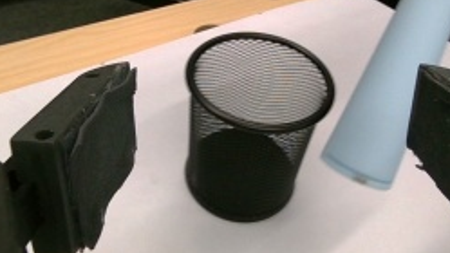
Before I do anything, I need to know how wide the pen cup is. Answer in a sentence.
It's about 7.4 cm across.
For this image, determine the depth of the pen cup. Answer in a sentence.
The depth is 28.8 cm.
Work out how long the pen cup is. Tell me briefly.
Probably 12.7 cm.
